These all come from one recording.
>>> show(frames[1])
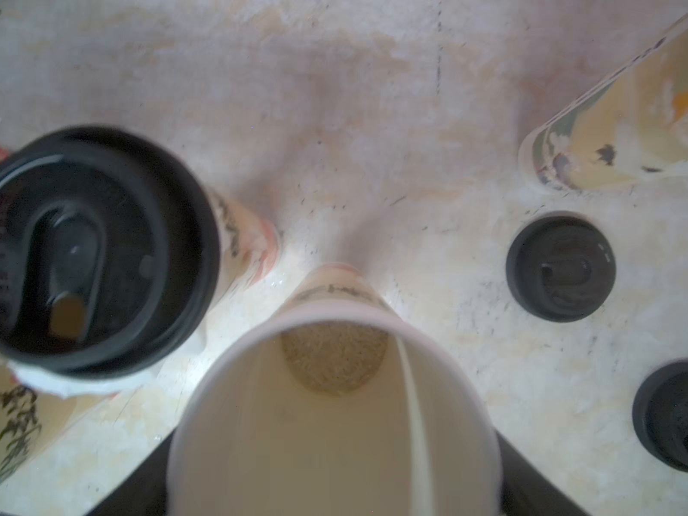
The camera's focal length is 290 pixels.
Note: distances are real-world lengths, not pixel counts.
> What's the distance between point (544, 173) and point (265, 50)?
That's roughly 27.2 centimeters.
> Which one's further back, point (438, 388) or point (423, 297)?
point (423, 297)
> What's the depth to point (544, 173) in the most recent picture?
It's about 24.6 centimeters away.
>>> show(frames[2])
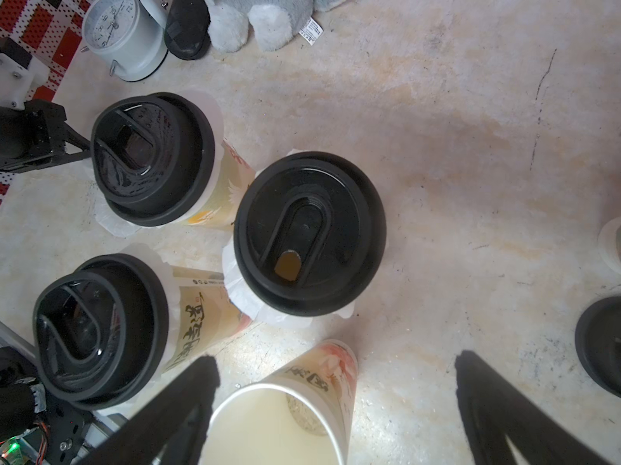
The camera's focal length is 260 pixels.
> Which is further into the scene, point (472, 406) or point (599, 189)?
Farther: point (599, 189)
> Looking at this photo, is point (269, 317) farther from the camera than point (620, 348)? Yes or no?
No.
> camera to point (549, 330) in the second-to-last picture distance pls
The depth is 28.3 centimeters.
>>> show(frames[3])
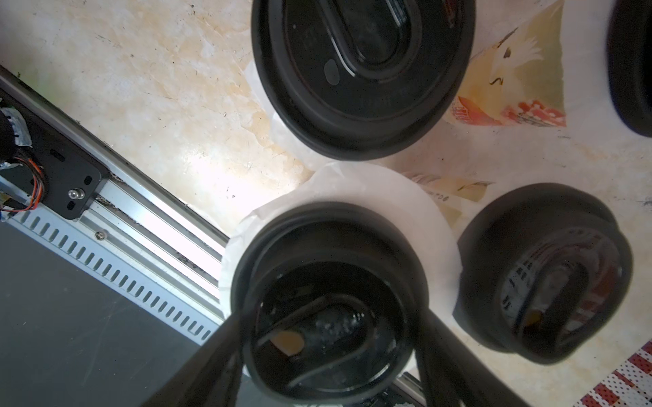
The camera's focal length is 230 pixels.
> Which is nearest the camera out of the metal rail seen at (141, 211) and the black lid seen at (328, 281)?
The black lid is closer to the camera.
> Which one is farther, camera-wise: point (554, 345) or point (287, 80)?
Point (554, 345).
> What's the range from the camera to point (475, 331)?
Close to 11.9 centimeters.
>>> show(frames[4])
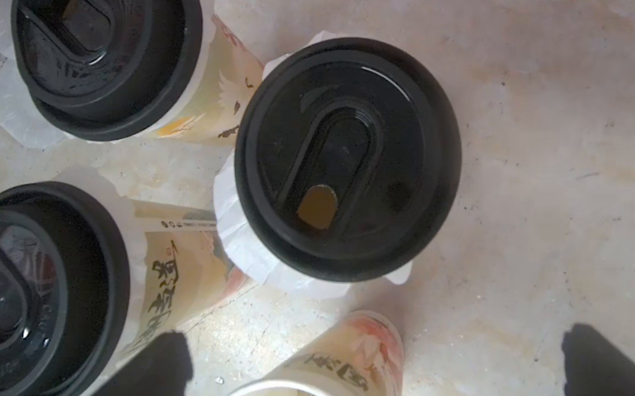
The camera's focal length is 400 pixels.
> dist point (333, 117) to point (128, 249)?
10.8 centimeters
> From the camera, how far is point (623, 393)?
Estimated at 7.1 centimeters.
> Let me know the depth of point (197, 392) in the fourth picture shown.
Looks like 37.0 centimeters.
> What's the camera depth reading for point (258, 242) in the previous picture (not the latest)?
Somewhere near 9.4 centimeters.
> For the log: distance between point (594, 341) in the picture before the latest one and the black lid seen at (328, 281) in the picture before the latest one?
Roughly 54.1 centimeters in a straight line.
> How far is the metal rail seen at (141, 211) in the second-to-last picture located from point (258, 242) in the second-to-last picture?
Roughly 26.2 centimeters in a straight line.
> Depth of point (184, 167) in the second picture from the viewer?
Looks like 17.8 centimeters.
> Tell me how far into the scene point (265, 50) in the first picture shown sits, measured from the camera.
Looks like 27.5 centimeters.
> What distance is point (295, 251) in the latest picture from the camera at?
The depth is 15.7 centimeters.
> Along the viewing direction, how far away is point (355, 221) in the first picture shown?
Roughly 28.0 centimeters.
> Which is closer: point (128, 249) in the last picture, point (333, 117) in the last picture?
point (333, 117) in the last picture
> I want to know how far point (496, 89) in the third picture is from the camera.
17.3 centimeters or so.
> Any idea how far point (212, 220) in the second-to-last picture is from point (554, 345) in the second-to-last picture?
Just about 30.7 centimeters.
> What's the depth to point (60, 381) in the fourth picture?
About 19.1 centimeters.
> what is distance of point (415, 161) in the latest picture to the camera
Approximately 13.9 centimeters.
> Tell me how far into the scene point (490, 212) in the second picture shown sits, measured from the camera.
About 28.1 centimeters.
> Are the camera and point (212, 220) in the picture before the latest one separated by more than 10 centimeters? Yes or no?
Yes.
